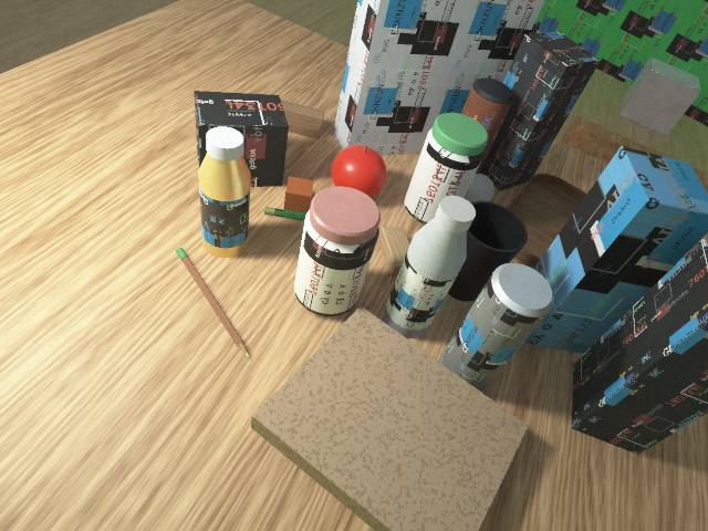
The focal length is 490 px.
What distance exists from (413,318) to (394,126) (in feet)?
0.965

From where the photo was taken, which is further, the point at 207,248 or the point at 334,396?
the point at 207,248

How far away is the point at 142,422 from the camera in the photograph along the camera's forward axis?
0.393 m

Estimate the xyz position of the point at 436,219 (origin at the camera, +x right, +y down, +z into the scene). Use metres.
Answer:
(0.067, -0.037, 0.393)

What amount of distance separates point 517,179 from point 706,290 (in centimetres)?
37.6

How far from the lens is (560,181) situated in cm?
69.7

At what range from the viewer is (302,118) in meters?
0.649

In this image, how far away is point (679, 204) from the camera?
14.17 inches

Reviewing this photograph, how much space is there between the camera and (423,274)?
0.418 m

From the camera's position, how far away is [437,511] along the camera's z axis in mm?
362

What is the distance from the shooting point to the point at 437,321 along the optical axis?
1.666 ft

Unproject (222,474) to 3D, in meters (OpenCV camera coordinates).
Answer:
(-0.097, 0.156, 0.378)

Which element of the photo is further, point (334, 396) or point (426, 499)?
point (334, 396)

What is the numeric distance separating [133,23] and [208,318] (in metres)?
0.540

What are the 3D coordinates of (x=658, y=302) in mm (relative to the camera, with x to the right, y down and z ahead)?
(251, 31, 385)

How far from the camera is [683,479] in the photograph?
44.0cm

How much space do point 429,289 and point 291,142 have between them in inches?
12.84

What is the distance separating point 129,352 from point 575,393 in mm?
411

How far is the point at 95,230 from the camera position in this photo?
50.3 centimetres

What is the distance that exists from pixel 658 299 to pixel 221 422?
0.369 metres
